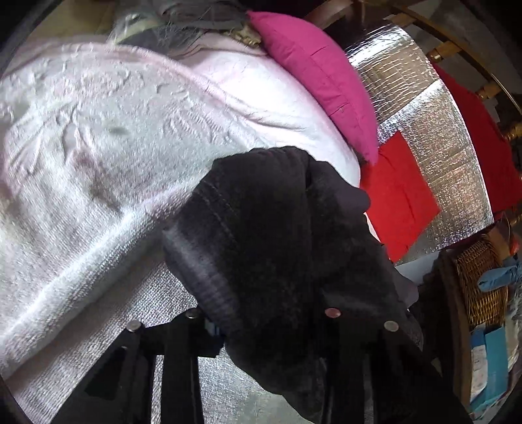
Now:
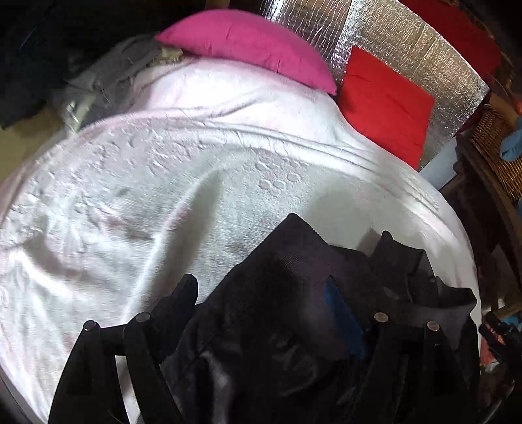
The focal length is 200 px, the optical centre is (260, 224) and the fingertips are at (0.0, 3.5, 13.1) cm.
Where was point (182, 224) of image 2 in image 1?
[168, 216]
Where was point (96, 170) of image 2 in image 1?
[106, 90]
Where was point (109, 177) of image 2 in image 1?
[113, 106]
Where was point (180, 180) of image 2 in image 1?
[189, 160]
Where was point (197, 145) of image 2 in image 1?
[223, 135]
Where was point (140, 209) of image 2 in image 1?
[125, 164]
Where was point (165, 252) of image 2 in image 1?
[129, 244]
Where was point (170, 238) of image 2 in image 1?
[144, 227]
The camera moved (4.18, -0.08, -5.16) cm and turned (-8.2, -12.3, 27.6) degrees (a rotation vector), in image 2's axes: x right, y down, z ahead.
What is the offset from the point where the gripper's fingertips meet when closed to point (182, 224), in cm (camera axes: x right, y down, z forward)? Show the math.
Match in image 1: (168, 216)
Lens distortion: small
Without the rotation = (168, 216) rotated by (8.2, 12.3, -27.6) degrees = (214, 221)
Disparity in x = 214 − 182 = 32 px
Pixels from centre = 214 − 260 = -46 px
Depth = (focal length × move right − pixels from centre × move ahead) / disparity = (200 × 4.18 − (-46) × (-5.16)) / 32 = (836 − 237.36) / 32 = 598.64 / 32 = 18.7 cm
Right of the camera ≈ -7.6 cm
Down from the camera ≈ 0.0 cm
From the fingertips = (right, down, depth) − fingertips = (-7.6, 0.0, 18.7) − (0.0, 3.5, 13.1) = (-7.6, -3.5, 5.6) cm
Between the fingers? no
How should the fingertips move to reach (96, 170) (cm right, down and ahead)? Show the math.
Match in image 1: (106, 90)
Lens distortion: too large to triangulate
Estimated depth ≈ 20.4 cm
Right of the camera ≈ -23.2 cm
Down from the camera ≈ -7.6 cm
From the fingertips = (right, down, depth) − fingertips = (-23.2, -7.6, 20.4) − (0.0, 3.5, 13.1) = (-23.2, -11.1, 7.3) cm
Between the fingers? no
